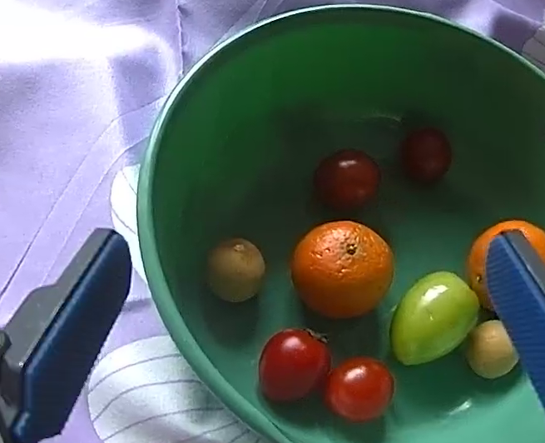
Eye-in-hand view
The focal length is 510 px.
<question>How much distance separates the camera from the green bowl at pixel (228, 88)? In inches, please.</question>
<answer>8.0</answer>
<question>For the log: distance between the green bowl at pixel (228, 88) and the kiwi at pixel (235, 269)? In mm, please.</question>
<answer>74</answer>
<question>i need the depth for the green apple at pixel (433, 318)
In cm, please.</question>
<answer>19.7</answer>
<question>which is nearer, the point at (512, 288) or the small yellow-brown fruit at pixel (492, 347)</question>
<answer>point at (512, 288)</answer>
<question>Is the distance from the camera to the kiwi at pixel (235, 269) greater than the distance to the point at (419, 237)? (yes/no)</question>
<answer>No</answer>
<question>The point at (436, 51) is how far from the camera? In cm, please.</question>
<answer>22.6</answer>
